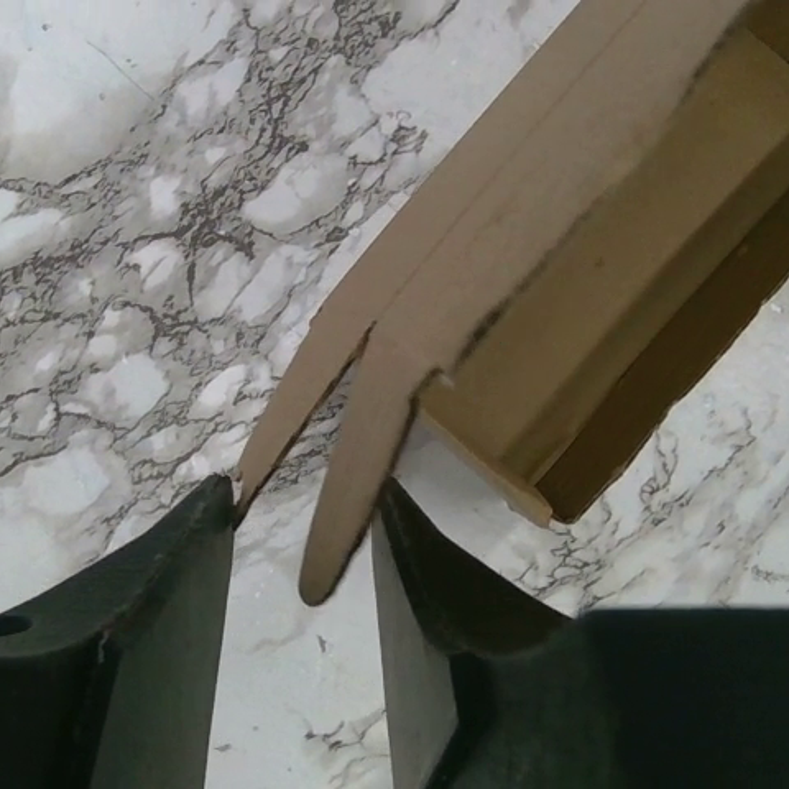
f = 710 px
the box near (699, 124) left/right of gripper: Right
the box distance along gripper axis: 14.2 centimeters
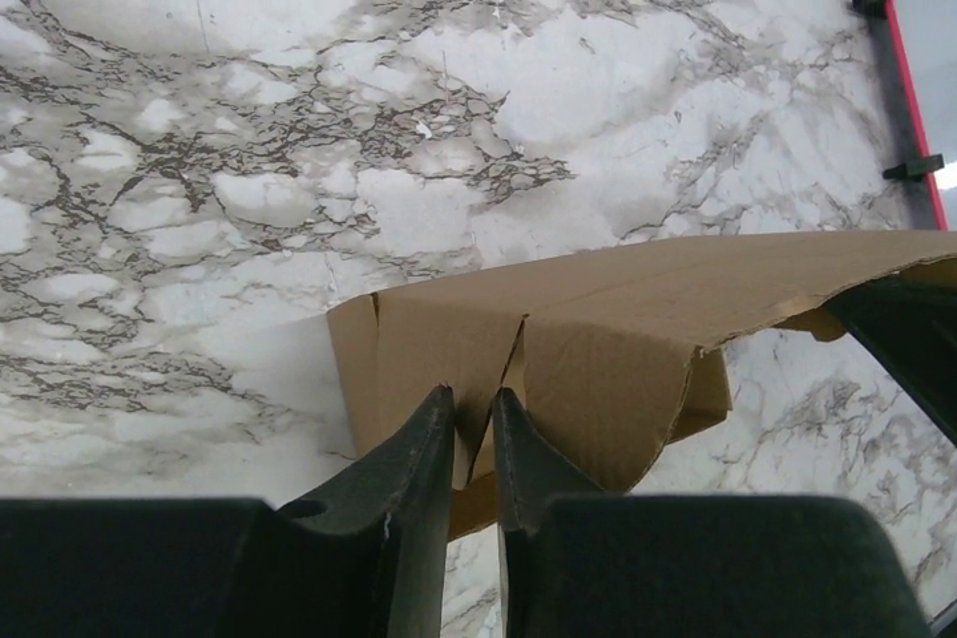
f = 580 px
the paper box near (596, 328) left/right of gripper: Right
